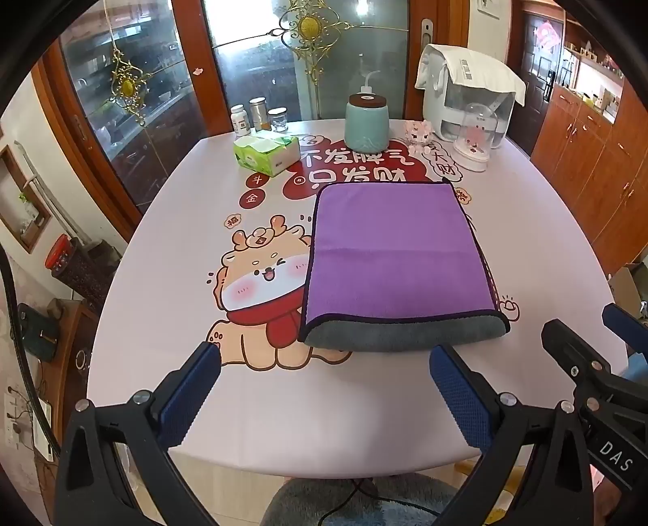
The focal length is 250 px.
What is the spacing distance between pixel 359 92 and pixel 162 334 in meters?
0.862

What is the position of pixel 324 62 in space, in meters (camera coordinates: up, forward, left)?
(0.662, 0.572, -0.007)

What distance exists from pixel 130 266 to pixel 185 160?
0.407m

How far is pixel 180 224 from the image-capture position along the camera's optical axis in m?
0.469

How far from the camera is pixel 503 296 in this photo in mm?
325

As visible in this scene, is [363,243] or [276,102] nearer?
[363,243]

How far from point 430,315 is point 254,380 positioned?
250 millimetres

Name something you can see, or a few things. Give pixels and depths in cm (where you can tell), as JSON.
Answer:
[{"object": "white appliance", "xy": [465, 89], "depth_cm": 43.8}, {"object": "tissue pack", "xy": [265, 152], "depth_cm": 47.7}, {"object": "glass-dome ornament", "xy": [476, 137]}, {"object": "purple towel", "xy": [395, 254], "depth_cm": 37.8}, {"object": "teal jar", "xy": [366, 121], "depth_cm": 47.9}, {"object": "table", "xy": [364, 424], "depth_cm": 25.4}]

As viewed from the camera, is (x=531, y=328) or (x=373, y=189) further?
(x=373, y=189)

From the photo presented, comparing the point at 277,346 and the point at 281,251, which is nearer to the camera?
the point at 277,346

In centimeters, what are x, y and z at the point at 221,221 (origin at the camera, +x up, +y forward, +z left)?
(10.3, 45.8, 19.9)

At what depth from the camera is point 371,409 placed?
0.863 ft

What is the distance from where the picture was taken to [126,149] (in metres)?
0.770

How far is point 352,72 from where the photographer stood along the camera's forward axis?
0.600 m

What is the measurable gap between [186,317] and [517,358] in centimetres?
51.1

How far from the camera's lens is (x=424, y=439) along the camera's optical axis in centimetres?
23.4

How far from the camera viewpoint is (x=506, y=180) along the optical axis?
0.492 meters

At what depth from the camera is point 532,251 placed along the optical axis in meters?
0.365
